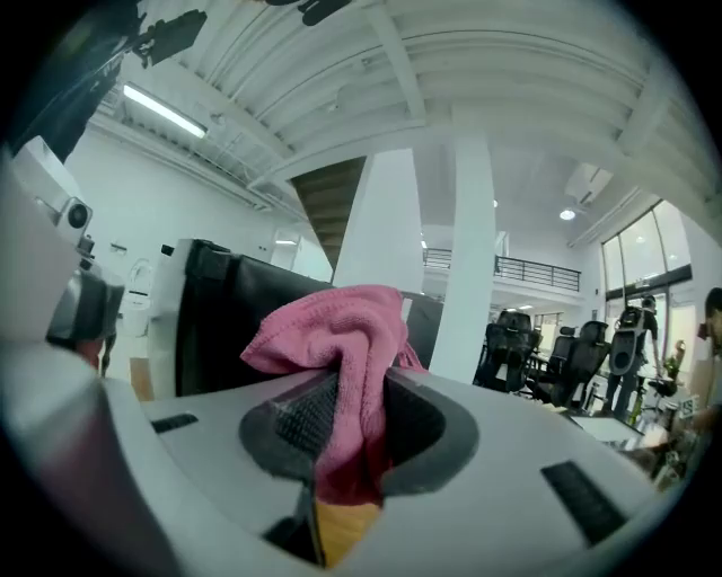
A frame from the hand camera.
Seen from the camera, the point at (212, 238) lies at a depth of 248.1 centimetres.
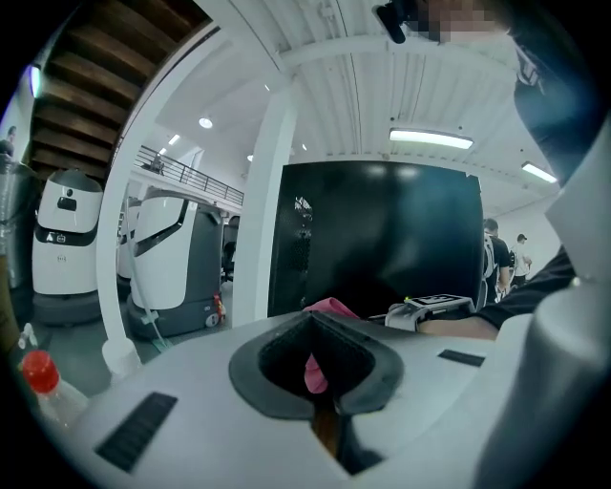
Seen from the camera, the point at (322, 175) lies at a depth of 24.2 centimetres.
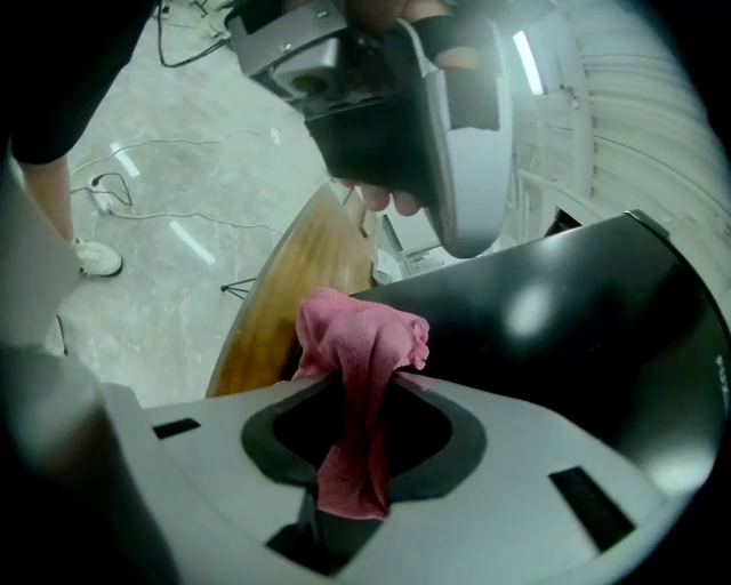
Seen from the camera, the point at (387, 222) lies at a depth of 324.1 centimetres.
